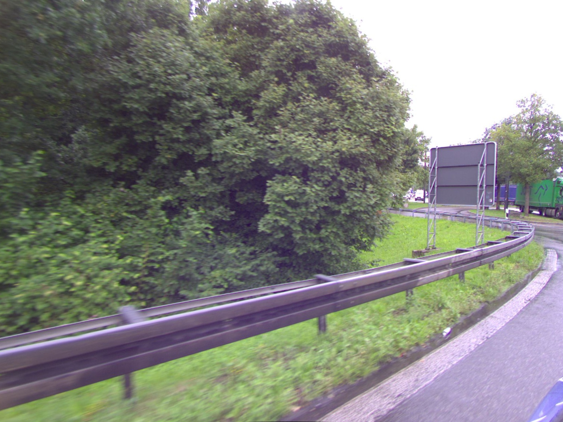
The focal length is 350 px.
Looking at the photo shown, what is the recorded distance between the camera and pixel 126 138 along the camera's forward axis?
7688 mm

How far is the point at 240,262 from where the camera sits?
8611 mm

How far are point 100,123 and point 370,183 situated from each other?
5.92m

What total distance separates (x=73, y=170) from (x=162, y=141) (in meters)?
2.61

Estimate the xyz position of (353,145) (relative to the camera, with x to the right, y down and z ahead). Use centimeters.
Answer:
(140, -122, 675)

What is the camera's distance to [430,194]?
1365 centimetres

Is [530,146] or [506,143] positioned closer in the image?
[530,146]

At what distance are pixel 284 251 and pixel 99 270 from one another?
4.16 meters

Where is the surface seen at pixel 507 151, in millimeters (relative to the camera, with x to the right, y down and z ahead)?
(19726, -4968, 29967)

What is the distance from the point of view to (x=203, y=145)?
301 inches

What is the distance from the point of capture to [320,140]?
7100mm

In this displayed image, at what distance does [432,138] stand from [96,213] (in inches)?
2321

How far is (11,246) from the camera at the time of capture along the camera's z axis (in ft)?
17.1

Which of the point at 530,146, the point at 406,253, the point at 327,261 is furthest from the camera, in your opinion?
the point at 530,146

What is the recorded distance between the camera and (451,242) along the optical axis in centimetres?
1565

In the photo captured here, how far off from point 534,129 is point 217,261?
113 ft

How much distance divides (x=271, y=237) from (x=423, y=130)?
5594 cm

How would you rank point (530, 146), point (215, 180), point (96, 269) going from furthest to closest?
point (530, 146), point (215, 180), point (96, 269)

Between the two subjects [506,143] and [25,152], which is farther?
[506,143]

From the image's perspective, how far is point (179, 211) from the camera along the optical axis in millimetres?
7987

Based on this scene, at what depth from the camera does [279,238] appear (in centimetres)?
712

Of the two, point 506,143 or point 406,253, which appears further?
point 506,143

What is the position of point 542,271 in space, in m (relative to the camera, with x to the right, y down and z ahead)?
(6.61, 1.48, 8.71)
